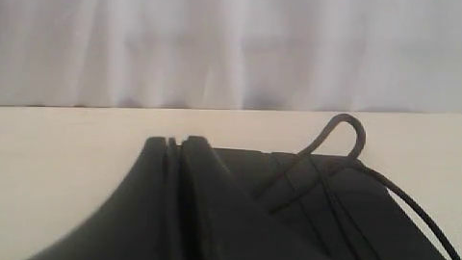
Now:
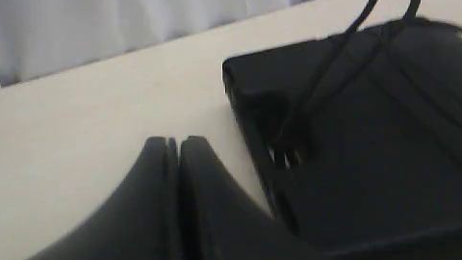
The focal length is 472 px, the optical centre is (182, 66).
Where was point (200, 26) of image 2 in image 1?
[154, 102]
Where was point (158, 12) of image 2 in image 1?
[120, 76]
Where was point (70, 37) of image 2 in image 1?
[26, 74]
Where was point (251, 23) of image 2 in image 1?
[203, 114]
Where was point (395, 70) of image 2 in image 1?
[326, 205]
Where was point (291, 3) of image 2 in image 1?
[242, 107]
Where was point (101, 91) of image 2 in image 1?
[40, 138]
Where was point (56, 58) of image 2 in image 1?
[4, 90]
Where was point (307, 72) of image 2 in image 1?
[247, 182]
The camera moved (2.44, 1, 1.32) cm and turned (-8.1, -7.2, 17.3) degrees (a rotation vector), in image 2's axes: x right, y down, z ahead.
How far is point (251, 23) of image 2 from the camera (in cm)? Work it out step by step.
In image 1: (203, 114)
Lens distortion: small
Corrected for the turn = (203, 114) rotated by (8.1, 7.2, -17.3) degrees = (266, 31)
Shift in x = 266 − 251 = 15 px
Pixels from centre = 266 − 182 = 84 px
Depth = (focal length × move right − pixels from centre × move ahead) ÷ shift = (472 × 2.44 − 84 × 1.32) ÷ 15 = (1151.68 − 110.88) ÷ 15 = 1040.8 ÷ 15 = 69.4 cm
